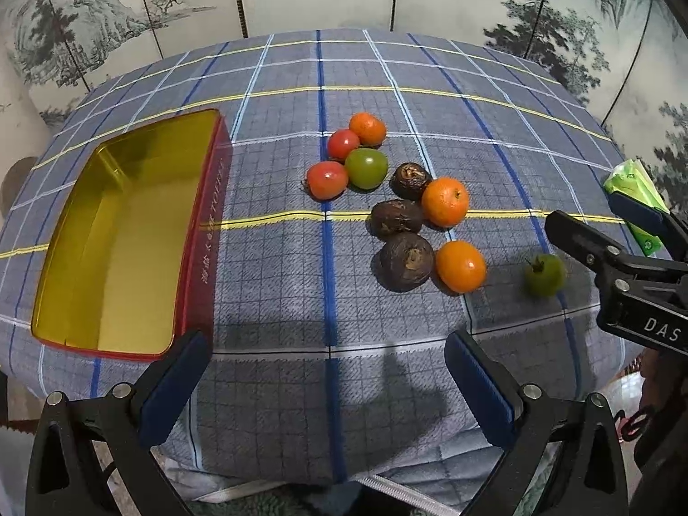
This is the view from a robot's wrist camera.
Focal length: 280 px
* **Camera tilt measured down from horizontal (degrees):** 63
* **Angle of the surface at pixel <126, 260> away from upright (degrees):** 90
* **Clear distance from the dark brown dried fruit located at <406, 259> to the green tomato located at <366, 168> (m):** 0.062
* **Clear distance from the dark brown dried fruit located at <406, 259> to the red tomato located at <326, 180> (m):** 0.065
